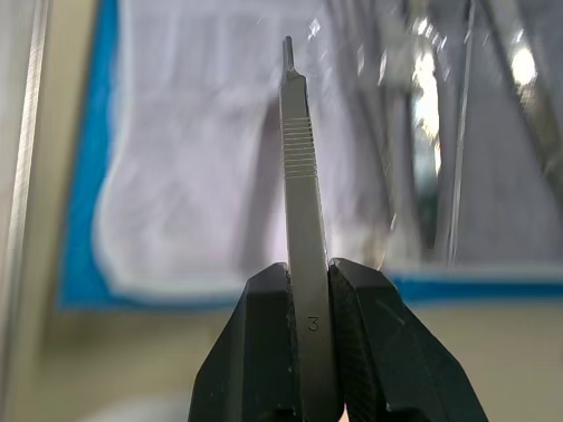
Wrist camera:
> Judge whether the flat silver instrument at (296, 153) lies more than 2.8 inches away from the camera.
Yes.
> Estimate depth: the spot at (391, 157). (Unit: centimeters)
Roughly 15.2 centimeters.
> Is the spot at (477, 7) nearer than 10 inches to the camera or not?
Yes.
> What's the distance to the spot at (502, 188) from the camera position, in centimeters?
Roughly 15.1 centimeters.
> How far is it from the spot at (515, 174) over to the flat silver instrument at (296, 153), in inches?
Roughly 3.2 inches.
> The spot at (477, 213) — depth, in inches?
Roughly 5.8 inches.
